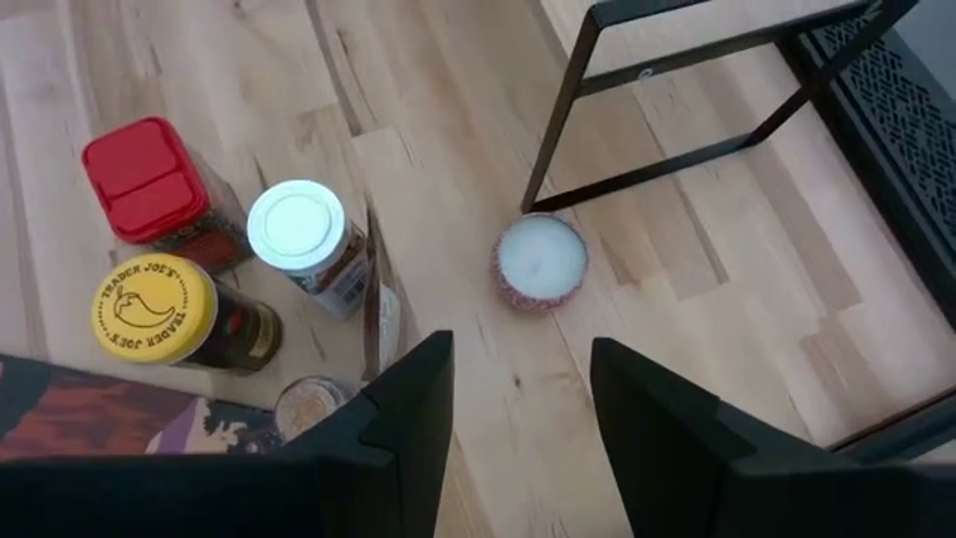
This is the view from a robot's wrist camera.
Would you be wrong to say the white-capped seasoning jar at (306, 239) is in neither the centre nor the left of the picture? yes
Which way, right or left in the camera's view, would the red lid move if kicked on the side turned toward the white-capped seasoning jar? left
